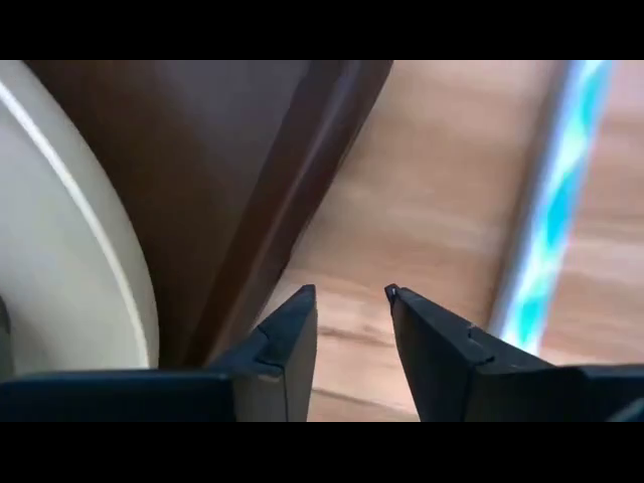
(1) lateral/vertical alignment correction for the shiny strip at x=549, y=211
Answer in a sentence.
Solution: Move 5.9 centimetres to the right and 2.9 centimetres up to align with the shiny strip at x=549, y=211.
